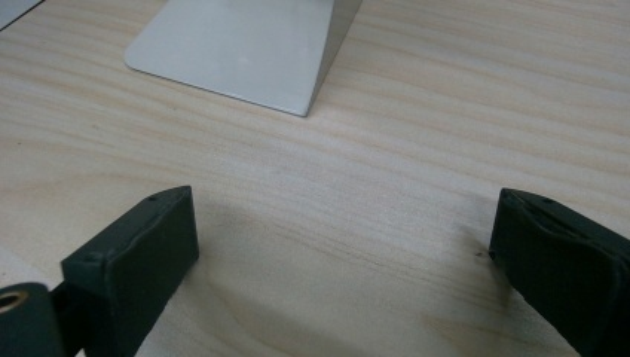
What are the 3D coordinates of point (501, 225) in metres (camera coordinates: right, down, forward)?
(0.046, 0.012, 0.079)

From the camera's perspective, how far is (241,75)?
13.1cm

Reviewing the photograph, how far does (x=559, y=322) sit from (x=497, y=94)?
0.09 meters

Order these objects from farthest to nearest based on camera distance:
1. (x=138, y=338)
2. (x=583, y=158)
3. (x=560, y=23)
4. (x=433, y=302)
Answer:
1. (x=560, y=23)
2. (x=583, y=158)
3. (x=433, y=302)
4. (x=138, y=338)

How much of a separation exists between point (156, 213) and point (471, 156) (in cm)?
9.9

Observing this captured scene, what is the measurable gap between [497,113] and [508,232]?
62 mm

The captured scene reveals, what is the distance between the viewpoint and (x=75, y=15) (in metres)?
0.15

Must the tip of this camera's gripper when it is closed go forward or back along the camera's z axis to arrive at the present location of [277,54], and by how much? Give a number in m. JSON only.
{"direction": "forward", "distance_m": 0.023}

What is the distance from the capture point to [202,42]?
0.14m

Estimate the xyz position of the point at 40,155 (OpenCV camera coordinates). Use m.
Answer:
(-0.098, -0.008, 0.114)

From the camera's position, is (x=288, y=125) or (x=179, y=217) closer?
(x=179, y=217)

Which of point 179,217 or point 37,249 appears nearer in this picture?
point 179,217

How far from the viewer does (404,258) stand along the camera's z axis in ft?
0.31

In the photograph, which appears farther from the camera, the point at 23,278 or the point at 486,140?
the point at 486,140

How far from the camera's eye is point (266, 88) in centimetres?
12.7

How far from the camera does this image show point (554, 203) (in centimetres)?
7.4

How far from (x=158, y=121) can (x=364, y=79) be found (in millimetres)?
82

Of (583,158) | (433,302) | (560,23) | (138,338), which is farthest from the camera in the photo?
(560,23)

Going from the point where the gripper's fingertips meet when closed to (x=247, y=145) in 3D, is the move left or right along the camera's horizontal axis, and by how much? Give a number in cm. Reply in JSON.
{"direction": "left", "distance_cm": 3.3}

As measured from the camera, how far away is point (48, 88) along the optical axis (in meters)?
0.13

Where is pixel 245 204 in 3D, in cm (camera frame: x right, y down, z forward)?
(-2.2, 0.9, 10.4)

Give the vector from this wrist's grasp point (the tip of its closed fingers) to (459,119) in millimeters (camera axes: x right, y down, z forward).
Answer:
(45, -28, 7)

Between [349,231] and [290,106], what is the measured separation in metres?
0.05

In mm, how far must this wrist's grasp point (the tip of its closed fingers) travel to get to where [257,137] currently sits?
36

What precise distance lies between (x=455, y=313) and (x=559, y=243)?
0.119 ft

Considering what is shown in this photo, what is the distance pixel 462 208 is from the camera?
10.3 cm

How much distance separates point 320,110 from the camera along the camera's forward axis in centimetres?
12.3
